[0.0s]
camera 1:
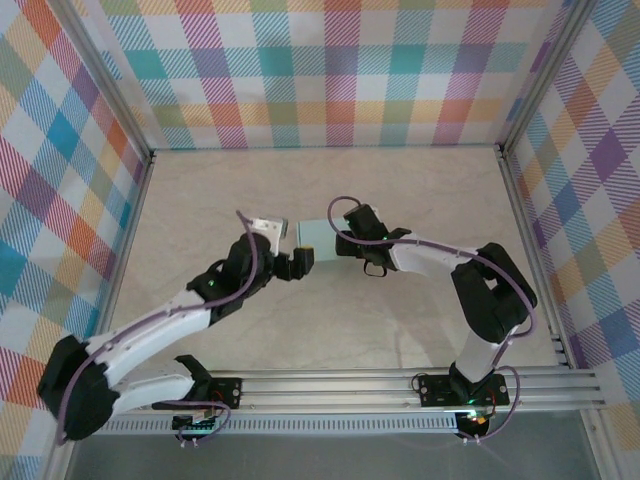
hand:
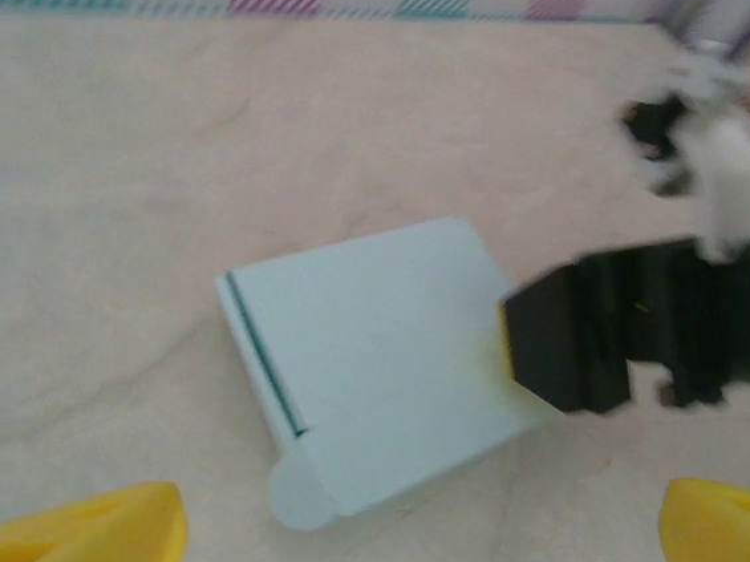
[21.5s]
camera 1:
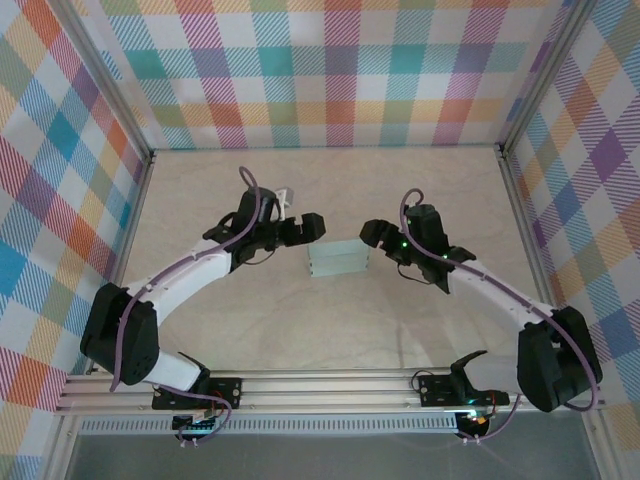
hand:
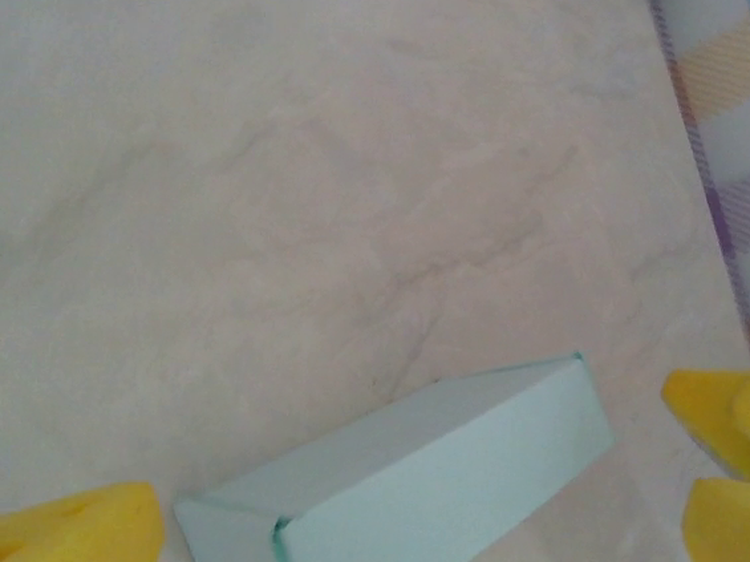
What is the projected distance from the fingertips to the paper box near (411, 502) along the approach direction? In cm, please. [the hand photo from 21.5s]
5

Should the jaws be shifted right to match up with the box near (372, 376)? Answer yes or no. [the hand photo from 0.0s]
No

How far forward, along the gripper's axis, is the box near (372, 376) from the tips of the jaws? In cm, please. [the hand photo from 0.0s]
13

